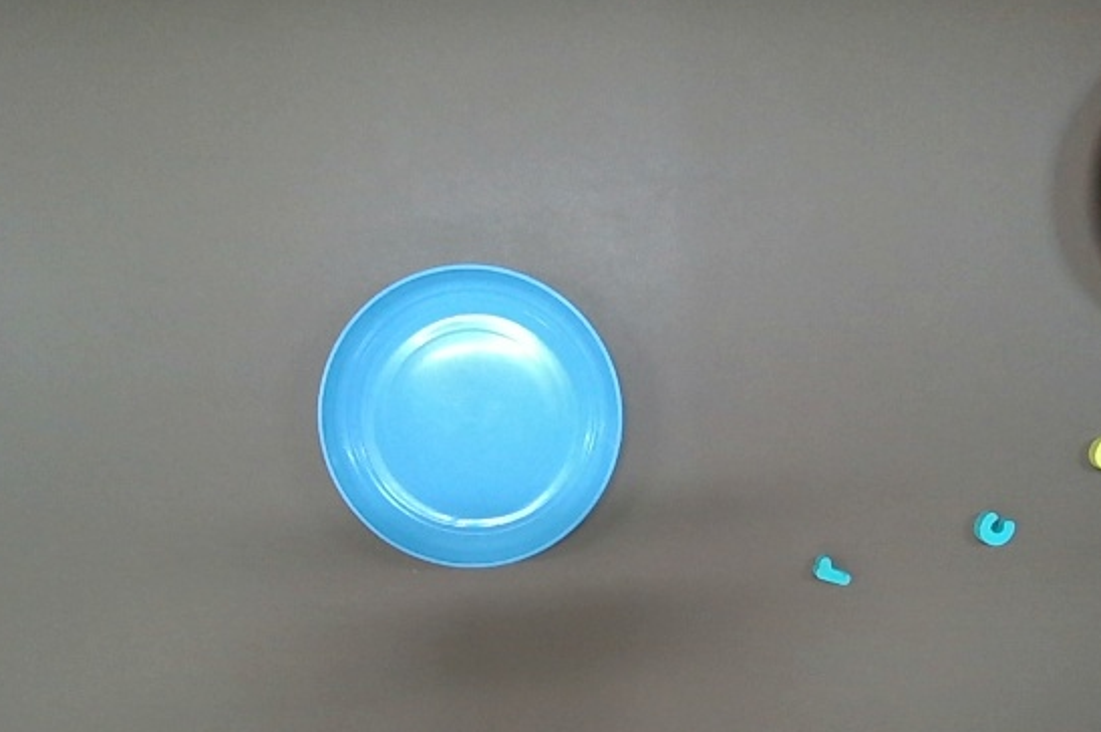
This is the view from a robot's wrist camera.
Would you say the blue plate is wider than 0.3 meters? Reply YES or NO. NO
